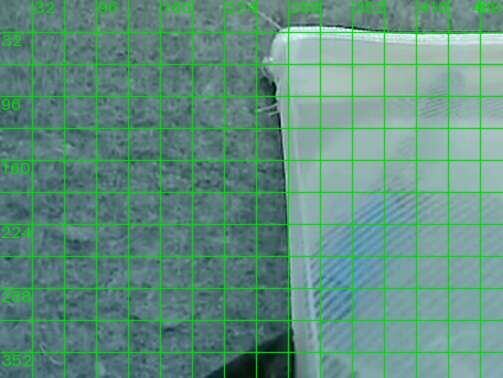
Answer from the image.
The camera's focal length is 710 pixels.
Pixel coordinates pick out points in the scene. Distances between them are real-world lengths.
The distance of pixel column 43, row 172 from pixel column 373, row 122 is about 4.9 inches.
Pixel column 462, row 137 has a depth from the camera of 9.3 inches.
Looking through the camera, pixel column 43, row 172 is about 10.9 inches away.
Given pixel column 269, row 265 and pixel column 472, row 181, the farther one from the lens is pixel column 269, row 265.
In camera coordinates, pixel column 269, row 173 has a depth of 10.7 inches.
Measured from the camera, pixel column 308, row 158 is 9.2 inches away.
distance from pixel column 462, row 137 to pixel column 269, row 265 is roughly 3.4 inches
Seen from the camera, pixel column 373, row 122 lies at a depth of 9.6 inches.
